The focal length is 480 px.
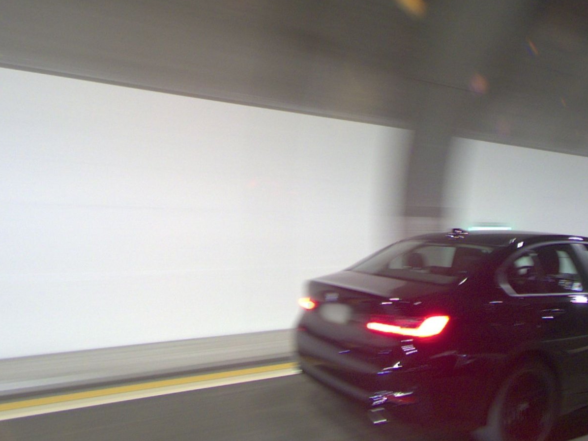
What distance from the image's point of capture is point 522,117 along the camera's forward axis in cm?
894

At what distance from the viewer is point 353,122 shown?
24.3ft

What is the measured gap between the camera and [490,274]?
3168 millimetres

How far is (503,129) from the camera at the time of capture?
8814 mm

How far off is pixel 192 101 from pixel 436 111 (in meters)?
4.12

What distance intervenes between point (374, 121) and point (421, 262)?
15.2ft

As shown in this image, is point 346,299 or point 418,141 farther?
point 418,141

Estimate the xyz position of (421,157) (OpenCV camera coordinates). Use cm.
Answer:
(219, -104, 819)

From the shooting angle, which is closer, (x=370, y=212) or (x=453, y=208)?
(x=370, y=212)

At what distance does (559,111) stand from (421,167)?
3395mm

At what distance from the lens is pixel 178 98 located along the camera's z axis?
6.20 meters

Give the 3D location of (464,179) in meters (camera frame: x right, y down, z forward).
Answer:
(3.16, -0.72, 8.76)

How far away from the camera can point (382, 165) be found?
309 inches

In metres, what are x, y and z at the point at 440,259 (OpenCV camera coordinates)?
(1.00, 0.26, 3.25)

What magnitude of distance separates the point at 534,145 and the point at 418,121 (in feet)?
10.2

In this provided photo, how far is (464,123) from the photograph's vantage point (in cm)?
836

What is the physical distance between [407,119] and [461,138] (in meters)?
1.28

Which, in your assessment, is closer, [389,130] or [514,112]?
[389,130]

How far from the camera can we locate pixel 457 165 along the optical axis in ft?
28.2

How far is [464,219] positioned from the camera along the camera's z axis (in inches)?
348

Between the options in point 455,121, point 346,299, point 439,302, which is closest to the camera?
point 346,299

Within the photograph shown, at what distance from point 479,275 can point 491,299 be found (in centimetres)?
17

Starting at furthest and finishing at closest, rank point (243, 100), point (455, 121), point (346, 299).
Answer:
1. point (455, 121)
2. point (243, 100)
3. point (346, 299)
